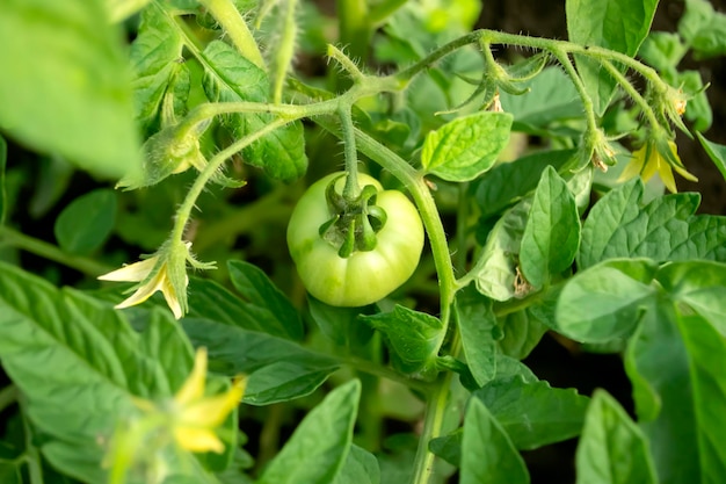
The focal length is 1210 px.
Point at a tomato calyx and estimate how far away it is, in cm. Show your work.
Position in the image: (353, 219)
Edges: (343, 175), (348, 257)
Apparent size = √((348 - 343)² + (257 - 175)²) = 82 px
Physical size ≈ 2.4 cm
Distance from the camera = focal length × physical size / apparent size = 1210 × 2.4 / 82 = 35.4 cm
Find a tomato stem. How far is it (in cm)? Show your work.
Position in the image: (349, 153)
Edges: (345, 105), (353, 200)
Apparent size = √((353 - 345)² + (200 - 105)²) = 95 px
Physical size ≈ 2.7 cm
Distance from the camera = focal length × physical size / apparent size = 1210 × 2.7 / 95 = 34.4 cm
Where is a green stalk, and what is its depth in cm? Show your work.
Position in the image: (210, 173)
Edges: (172, 238), (277, 118)
Apparent size = √((277 - 172)² + (238 - 118)²) = 159 px
Physical size ≈ 4.3 cm
Distance from the camera = focal length × physical size / apparent size = 1210 × 4.3 / 159 = 32.7 cm
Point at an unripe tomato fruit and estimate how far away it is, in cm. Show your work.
Position in the image: (360, 265)
Edges: (288, 247), (422, 247)
Apparent size = 422 - 288 = 134 px
Physical size ≈ 4.1 cm
Distance from the camera = focal length × physical size / apparent size = 1210 × 4.1 / 134 = 37.0 cm
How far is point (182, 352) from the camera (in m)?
0.29
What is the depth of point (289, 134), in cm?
36.7
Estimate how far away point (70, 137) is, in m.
0.23
